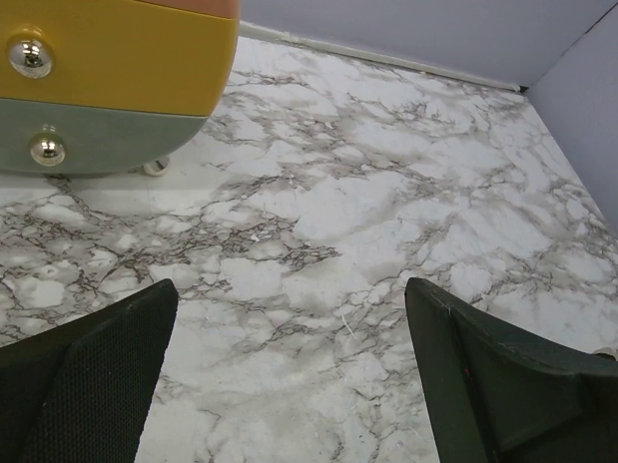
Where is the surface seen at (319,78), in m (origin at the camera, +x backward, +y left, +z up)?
(-0.546, -0.015, 0.213)

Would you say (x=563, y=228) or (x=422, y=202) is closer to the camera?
(x=422, y=202)

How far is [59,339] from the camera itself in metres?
0.086

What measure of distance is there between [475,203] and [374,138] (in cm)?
16.8

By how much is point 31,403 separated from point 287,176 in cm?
37.3

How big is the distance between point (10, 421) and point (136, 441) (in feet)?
0.182

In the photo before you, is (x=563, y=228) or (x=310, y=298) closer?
(x=310, y=298)

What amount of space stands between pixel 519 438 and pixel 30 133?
320 mm

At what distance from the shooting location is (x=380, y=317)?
0.386 metres

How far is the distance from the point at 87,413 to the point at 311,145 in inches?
16.29

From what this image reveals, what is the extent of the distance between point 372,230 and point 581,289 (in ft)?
1.109

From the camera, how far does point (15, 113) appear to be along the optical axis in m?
0.251

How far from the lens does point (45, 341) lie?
8.5cm

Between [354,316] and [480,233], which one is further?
[480,233]

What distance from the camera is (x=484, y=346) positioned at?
3.31 inches

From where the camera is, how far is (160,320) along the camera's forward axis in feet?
0.425

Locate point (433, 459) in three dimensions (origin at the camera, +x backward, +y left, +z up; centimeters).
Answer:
(-33.4, -10.9, -19.9)

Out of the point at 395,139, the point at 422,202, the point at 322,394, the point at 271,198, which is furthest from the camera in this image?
the point at 395,139

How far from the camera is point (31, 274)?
28.4cm

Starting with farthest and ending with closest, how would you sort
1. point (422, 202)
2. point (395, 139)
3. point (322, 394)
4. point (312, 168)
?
1. point (395, 139)
2. point (422, 202)
3. point (312, 168)
4. point (322, 394)

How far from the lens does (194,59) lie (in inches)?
10.03

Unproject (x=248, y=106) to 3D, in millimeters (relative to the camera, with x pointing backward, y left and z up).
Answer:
(-461, 71, 147)

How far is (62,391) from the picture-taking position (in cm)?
7.9
